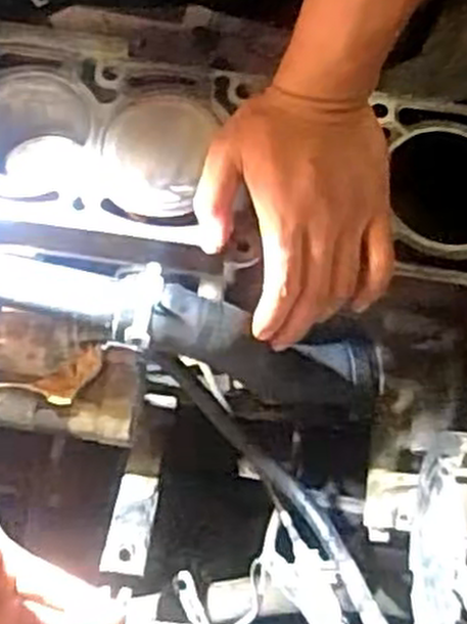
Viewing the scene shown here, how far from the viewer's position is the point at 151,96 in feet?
1.751

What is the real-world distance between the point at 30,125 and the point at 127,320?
0.590 feet

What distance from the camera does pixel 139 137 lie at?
20.65 inches

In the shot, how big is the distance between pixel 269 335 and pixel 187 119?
6.02 inches

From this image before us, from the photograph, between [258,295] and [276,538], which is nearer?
[258,295]

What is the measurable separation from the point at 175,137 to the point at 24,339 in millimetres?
172

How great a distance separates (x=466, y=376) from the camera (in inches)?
21.80

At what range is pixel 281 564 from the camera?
0.613 meters

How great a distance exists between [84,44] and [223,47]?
2.431 feet

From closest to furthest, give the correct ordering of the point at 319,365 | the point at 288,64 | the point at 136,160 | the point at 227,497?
the point at 288,64 < the point at 136,160 < the point at 319,365 < the point at 227,497

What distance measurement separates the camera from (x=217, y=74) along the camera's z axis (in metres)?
0.534

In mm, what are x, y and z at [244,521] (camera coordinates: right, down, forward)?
(10, 205, 851)

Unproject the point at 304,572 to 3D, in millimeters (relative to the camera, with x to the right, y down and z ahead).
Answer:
(48, 178, 601)

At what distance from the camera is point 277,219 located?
47.2 centimetres

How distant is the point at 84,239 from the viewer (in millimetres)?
538

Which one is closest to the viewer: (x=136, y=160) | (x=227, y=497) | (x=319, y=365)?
(x=136, y=160)

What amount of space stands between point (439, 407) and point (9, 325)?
0.295 m

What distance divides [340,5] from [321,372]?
0.267 m

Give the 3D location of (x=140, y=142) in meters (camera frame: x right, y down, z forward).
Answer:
(-0.062, -0.112, 0.524)

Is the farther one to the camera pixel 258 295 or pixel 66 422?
pixel 66 422

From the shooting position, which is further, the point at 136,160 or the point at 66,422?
the point at 66,422

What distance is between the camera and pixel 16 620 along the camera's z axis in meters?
0.433

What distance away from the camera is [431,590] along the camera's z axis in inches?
18.06
